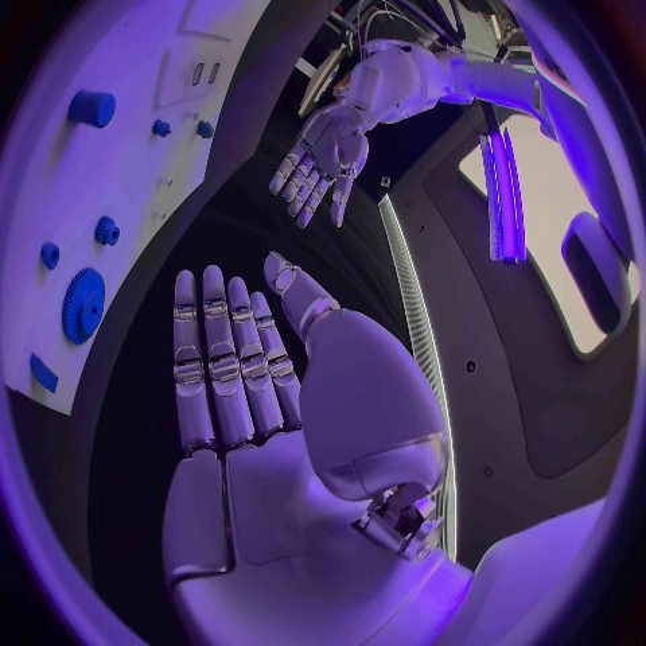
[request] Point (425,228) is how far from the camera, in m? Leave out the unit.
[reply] 1.851
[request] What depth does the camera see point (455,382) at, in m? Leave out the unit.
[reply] 1.094
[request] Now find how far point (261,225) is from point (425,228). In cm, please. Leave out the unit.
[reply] 197.6
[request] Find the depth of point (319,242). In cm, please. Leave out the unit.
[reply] 105.4
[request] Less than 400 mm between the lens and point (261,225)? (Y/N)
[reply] N
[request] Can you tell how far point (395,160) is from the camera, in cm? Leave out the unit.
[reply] 241.6
